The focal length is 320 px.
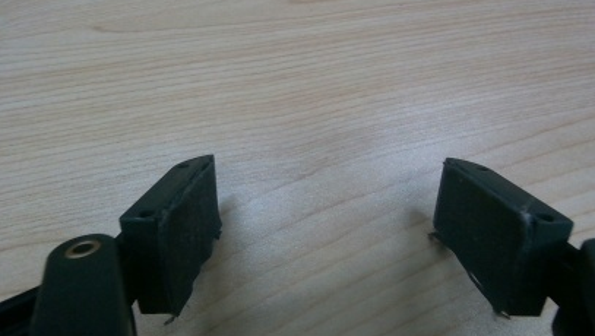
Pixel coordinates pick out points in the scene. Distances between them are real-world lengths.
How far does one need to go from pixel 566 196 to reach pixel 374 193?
0.215 feet

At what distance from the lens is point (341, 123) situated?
0.395 ft

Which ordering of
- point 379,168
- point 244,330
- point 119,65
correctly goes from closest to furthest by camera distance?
1. point 244,330
2. point 379,168
3. point 119,65

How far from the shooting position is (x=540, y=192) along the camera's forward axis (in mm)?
108

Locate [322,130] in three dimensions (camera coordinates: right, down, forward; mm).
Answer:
(9, -14, 119)

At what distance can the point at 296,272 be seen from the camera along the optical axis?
9.6 centimetres

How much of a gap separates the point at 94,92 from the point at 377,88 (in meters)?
0.114

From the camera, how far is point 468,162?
0.083 m

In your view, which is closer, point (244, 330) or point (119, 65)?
point (244, 330)

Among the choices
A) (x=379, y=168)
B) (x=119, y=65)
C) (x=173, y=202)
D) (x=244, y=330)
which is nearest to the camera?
(x=173, y=202)

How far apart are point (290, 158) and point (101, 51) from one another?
9.8 cm

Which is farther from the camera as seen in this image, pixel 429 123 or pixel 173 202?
pixel 429 123

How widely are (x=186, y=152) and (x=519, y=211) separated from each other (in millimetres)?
100

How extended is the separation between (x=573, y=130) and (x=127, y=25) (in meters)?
0.192

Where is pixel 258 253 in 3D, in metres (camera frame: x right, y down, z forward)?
(-0.012, 0.026, 0.098)

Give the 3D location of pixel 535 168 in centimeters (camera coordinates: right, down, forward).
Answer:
(8.5, 0.0, 11.2)

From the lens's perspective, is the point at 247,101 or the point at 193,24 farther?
the point at 193,24

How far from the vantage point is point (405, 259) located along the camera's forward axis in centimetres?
9.7

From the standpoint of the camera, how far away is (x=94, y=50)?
13.8 centimetres

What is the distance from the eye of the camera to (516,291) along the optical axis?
0.208ft

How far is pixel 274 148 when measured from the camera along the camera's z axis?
11.5 cm

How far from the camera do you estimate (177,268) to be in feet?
0.212
